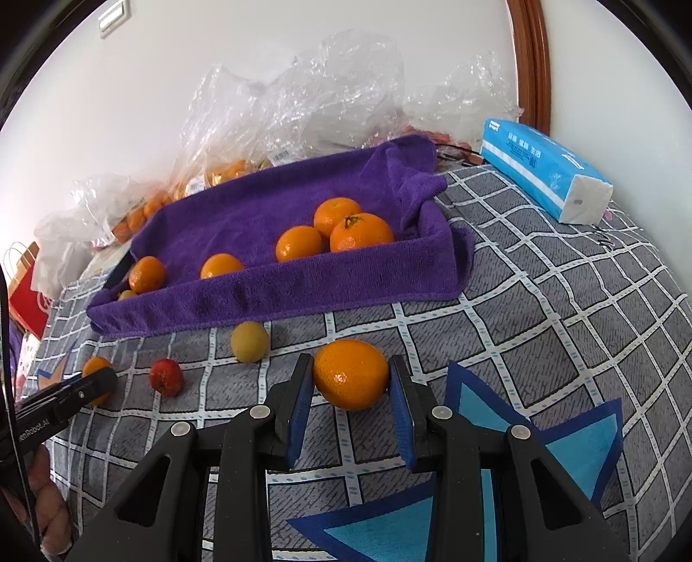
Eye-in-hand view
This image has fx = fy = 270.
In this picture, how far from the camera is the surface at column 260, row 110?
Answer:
32.5 cm.
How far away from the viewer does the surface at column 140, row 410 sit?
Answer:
12.8 cm.
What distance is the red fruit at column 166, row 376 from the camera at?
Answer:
13.0 cm.
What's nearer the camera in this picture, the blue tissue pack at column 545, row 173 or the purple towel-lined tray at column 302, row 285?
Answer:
The purple towel-lined tray.
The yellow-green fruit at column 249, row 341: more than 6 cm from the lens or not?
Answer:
Yes.
